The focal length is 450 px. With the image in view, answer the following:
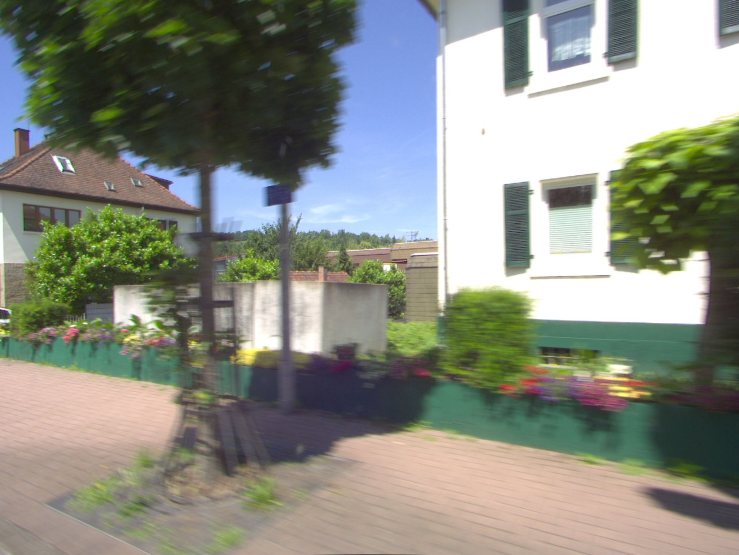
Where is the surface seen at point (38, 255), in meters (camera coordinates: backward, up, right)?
(-22.32, 1.01, -16.32)

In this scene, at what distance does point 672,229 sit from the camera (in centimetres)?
475

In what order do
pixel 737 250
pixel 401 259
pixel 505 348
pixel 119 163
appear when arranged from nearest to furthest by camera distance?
pixel 119 163, pixel 737 250, pixel 505 348, pixel 401 259

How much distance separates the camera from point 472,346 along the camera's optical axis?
3860mm

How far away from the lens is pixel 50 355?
26.3 feet

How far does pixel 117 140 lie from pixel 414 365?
612 cm

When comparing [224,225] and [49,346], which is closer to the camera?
[224,225]

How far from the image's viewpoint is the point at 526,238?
8.54 meters

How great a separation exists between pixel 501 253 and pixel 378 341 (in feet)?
10.4

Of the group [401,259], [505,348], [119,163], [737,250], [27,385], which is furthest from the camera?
[401,259]

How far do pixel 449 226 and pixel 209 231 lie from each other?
695 cm

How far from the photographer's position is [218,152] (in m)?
3.16

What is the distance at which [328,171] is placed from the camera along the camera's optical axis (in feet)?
11.4

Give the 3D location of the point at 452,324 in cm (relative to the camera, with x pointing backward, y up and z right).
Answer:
(-396, -40, 73)

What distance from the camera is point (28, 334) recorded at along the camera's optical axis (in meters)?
8.42

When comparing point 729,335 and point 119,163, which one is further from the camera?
point 729,335

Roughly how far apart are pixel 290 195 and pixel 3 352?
8.48 meters

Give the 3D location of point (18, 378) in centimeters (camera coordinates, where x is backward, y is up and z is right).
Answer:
(-694, -150, -541)

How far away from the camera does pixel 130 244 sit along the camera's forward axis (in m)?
20.2

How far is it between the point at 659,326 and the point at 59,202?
26.3 meters

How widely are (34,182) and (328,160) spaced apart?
25.0 metres

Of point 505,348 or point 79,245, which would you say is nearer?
point 505,348

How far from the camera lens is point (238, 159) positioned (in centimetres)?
341
